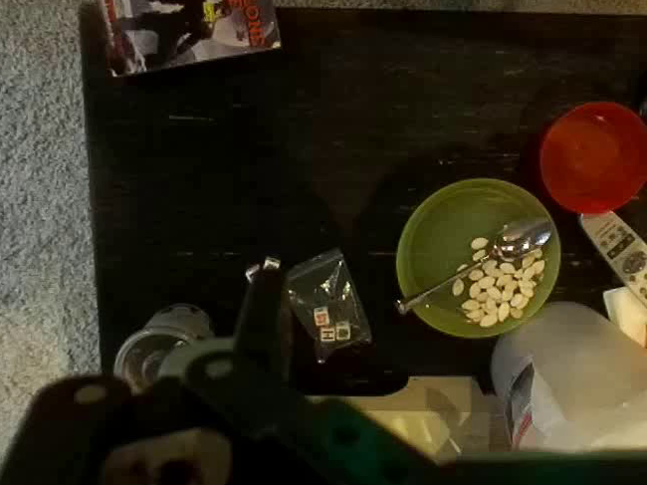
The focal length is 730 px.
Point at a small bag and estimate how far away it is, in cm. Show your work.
Position in the image: (329, 305)
Opposite edges: (308, 261), (345, 347)
Size in the image = √((345 - 308)² + (347 - 261)²) = 94 px
Physical size ≈ 11.1 cm
Depth = focal length · physical size / size in the image = 730 · 11.1 / 94 = 86.2 cm
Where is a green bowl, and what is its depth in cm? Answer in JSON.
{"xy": [464, 245], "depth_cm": 81.6}
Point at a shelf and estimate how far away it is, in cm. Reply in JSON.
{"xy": [444, 394], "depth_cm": 84.8}
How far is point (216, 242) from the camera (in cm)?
82.5
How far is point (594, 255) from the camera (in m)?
0.832
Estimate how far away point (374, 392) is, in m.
0.852
